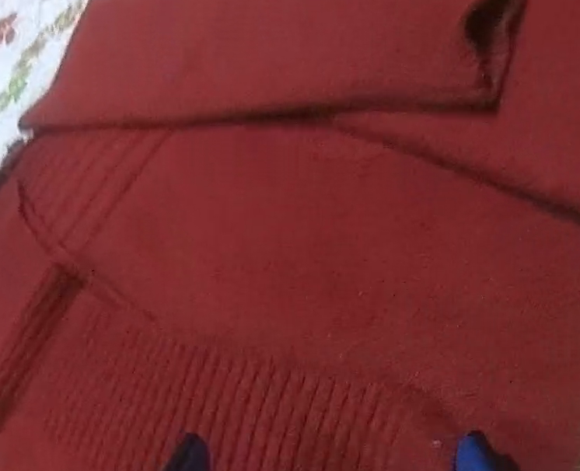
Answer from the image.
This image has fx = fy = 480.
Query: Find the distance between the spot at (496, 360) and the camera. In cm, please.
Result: 12.8 cm
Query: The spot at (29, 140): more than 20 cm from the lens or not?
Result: Yes
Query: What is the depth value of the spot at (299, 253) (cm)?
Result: 18.3 cm
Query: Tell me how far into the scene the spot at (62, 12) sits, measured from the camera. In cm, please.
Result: 53.1 cm
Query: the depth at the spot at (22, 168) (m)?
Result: 0.354 m
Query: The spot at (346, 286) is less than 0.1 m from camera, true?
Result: No
